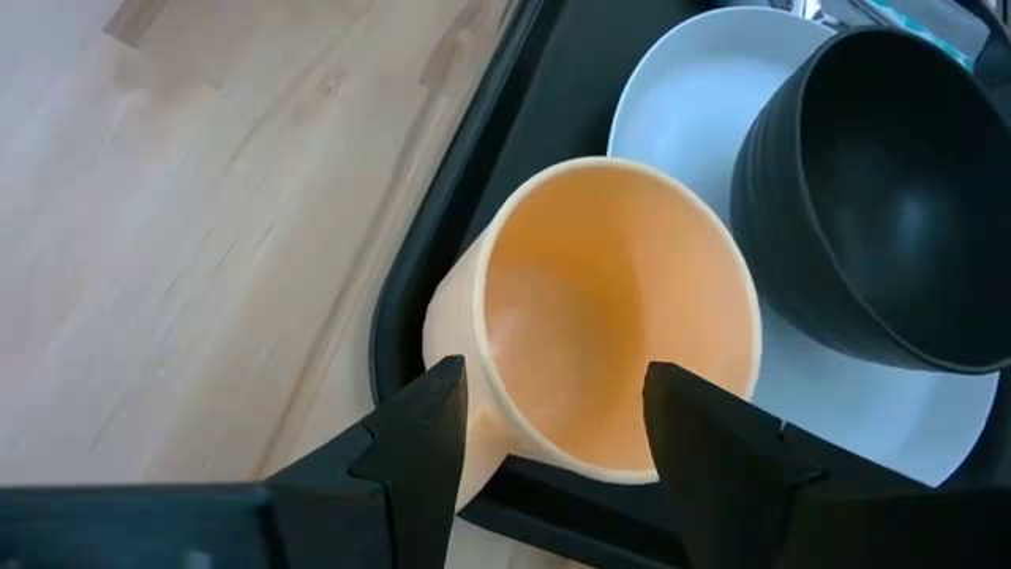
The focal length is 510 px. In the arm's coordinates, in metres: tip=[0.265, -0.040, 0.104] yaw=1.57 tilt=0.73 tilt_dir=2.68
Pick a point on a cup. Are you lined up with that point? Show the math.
Cup: at (597, 286)
Spot straight below the gripper: (439, 407)
Gap right in the image ~ 0.053 m
Gap up in the image ~ 0.046 m
Image right, in the arm's axes = (cos(yaw), sin(yaw)) = (cos(1.57), sin(1.57)) = (0.001, 1.000)
Image up, in the arm's axes = (-sin(yaw), cos(yaw)) = (-1.000, 0.001)
Move = gap right * image right + gap up * image up = 0.053 * (0.001, 1.000) + 0.046 * (-1.000, 0.001) = (-0.046, 0.053) m
New position = tip + move = (0.265, -0.040) + (-0.046, 0.053) = (0.219, 0.013) m
Length of the move = sqrt((-0.046)**2 + 0.053**2) = 0.070 m
Lined up (within 0.02 m)? 0.070 >= 0.02, so no
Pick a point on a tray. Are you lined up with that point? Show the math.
Tray: at (574, 46)
Spot straight below the gripper: (439, 407)
Gap right in the image ~ 0.061 m
Gap up in the image ~ 0.184 m
Image right, in the arm's axes = (cos(yaw), sin(yaw)) = (cos(1.57), sin(1.57)) = (0.001, 1.000)
Image up, in the arm's axes = (-sin(yaw), cos(yaw)) = (-1.000, 0.001)
Move = gap right * image right + gap up * image up = 0.061 * (0.001, 1.000) + 0.184 * (-1.000, 0.001) = (-0.184, 0.061) m
New position = tip + move = (0.265, -0.040) + (-0.184, 0.061) = (0.081, 0.021) m
Length of the move = sqrt((-0.184)**2 + 0.061**2) = 0.194 m
Lined up (within 0.02 m)? 0.194 >= 0.02, so no
